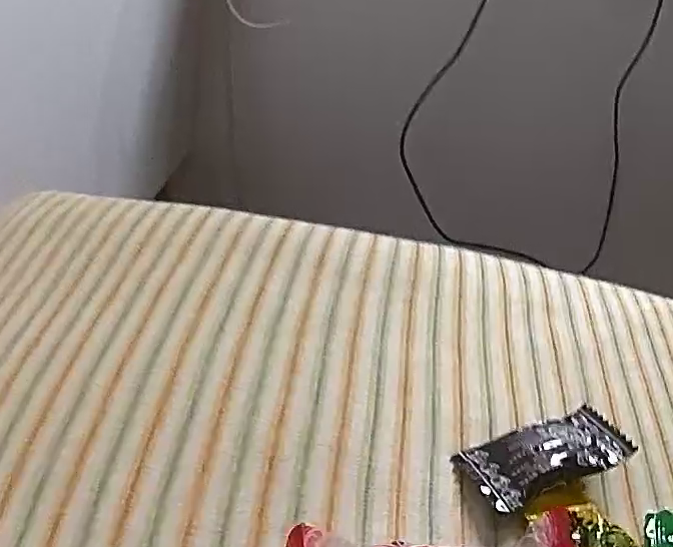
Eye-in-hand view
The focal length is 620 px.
Based on this photo, what's the distance between the point at x=83, y=311 and the point at x=536, y=509 in cm? 16
In this image, is the point at x=204, y=0 over 20 centimeters away from the camera? Return a boolean. true
Using depth, how far is the point at x=631, y=485 from the striped cloth at pixel x=45, y=453 in cm? Write 'none' for anything that's not in the picture. 18
